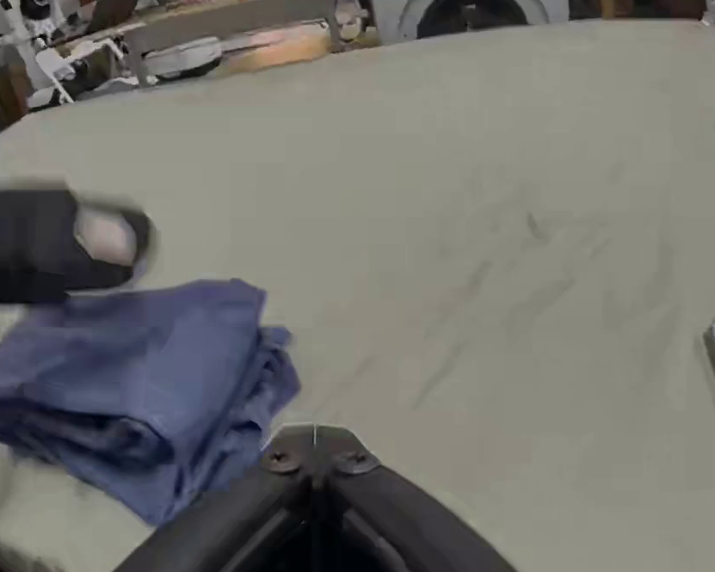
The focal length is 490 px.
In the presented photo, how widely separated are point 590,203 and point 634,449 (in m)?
0.245

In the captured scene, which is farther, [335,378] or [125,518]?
[335,378]

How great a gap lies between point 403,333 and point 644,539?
19.9cm

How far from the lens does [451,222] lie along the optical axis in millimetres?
424

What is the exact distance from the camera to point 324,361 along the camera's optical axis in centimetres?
32.4

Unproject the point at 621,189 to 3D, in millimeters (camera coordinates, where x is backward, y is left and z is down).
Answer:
(-414, -250, -83)

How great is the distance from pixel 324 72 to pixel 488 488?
907mm

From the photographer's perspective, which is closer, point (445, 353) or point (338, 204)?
point (445, 353)

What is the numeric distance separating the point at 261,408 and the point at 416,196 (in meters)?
0.268

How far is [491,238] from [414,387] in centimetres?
16.0

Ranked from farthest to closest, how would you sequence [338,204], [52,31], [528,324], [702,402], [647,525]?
1. [52,31]
2. [338,204]
3. [528,324]
4. [702,402]
5. [647,525]

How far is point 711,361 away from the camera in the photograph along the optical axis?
0.257m

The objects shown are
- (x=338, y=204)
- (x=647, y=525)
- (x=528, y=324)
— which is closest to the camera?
(x=647, y=525)

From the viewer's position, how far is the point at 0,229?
17.3 centimetres

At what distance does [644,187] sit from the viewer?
40.8cm

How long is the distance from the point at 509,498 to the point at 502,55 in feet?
2.701

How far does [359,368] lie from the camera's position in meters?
0.316

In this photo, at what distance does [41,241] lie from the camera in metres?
0.178

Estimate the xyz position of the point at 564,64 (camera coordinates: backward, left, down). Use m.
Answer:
(-0.732, -0.363, -0.365)

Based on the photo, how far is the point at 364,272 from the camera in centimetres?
39.2

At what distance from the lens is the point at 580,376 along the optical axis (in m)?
0.277

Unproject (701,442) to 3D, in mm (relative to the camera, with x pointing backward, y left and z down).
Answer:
(-222, -189, 92)

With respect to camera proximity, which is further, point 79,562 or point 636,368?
point 636,368
